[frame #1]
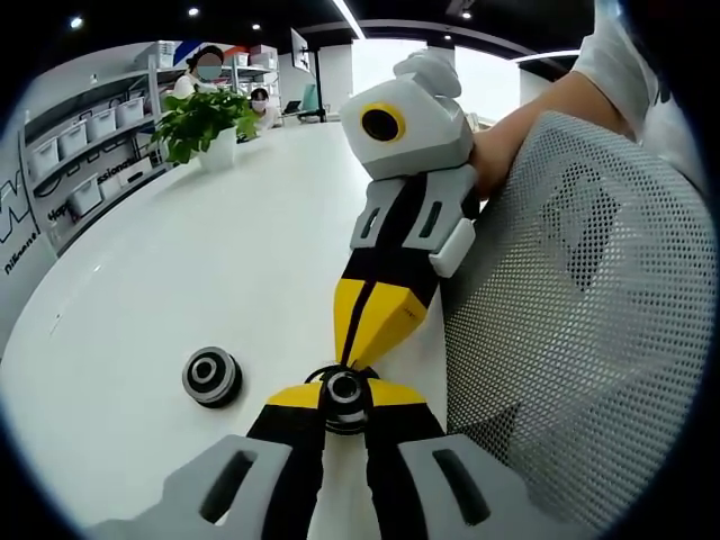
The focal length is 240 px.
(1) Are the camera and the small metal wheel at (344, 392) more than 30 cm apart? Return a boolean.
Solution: False
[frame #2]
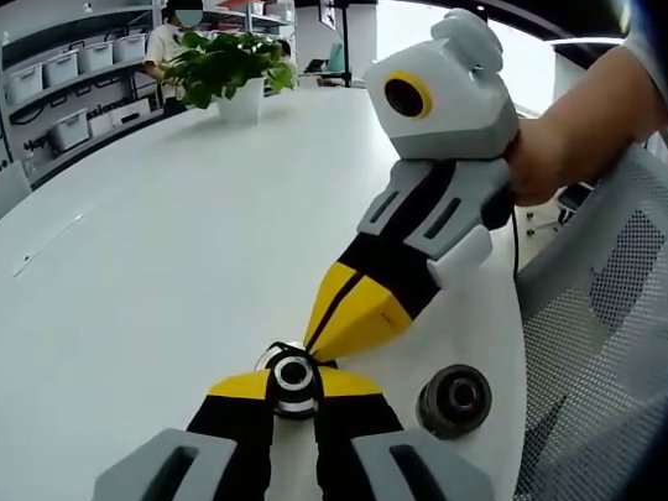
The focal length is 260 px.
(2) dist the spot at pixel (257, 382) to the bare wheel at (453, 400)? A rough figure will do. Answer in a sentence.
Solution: I get 10 cm.
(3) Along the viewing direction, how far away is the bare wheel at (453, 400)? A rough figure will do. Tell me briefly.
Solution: 11 cm or so.
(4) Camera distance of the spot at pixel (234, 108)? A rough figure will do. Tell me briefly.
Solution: Depth: 62 cm.
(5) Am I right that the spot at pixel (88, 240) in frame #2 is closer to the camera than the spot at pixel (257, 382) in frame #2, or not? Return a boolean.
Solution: False
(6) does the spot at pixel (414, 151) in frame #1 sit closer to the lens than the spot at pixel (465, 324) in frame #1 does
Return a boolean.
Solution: True
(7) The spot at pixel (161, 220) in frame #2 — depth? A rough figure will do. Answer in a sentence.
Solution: It's roughly 26 cm from the lens.
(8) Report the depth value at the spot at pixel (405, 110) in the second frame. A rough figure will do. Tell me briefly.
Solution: 12 cm or so.
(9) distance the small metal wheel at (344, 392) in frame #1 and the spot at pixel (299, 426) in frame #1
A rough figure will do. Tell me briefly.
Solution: Roughly 6 cm in a straight line.
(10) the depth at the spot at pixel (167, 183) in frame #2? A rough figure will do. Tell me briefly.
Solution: Approximately 34 cm.
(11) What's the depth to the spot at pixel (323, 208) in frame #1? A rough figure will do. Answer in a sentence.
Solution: It's about 33 cm away.
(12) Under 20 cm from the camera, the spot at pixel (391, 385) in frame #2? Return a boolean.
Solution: True
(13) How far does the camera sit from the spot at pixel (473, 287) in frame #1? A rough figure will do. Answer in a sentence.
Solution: It's 19 cm away.
